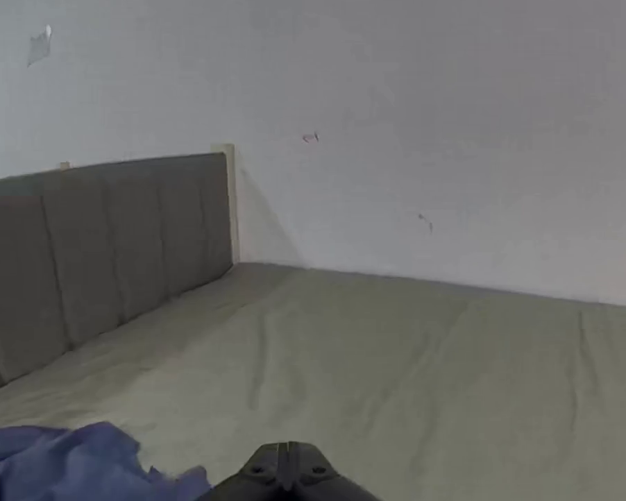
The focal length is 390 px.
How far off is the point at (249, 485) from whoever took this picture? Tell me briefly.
It's 8.1 centimeters away.
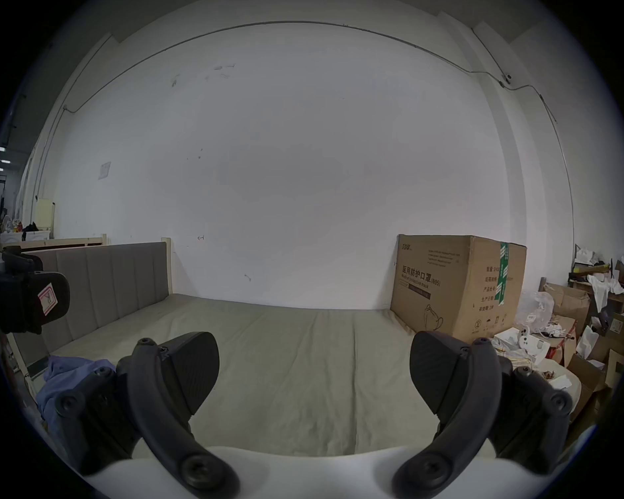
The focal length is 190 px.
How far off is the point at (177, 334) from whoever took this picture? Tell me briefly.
It's 59.3 centimeters away.
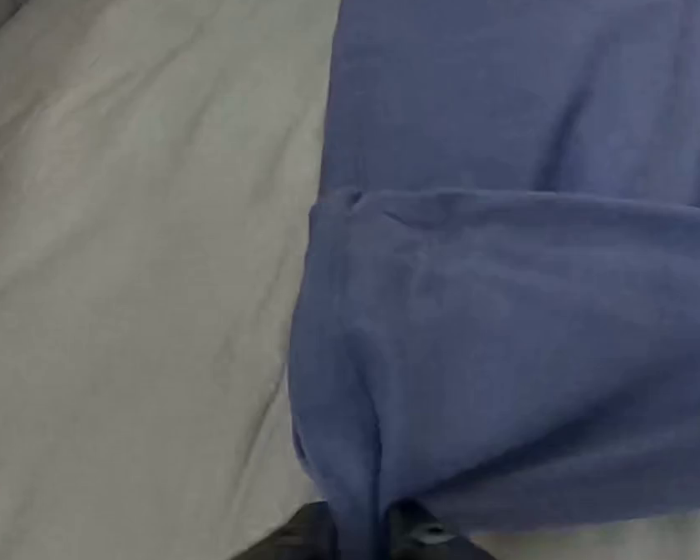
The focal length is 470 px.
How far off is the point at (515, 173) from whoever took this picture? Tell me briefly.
It's 17.2 centimeters away.
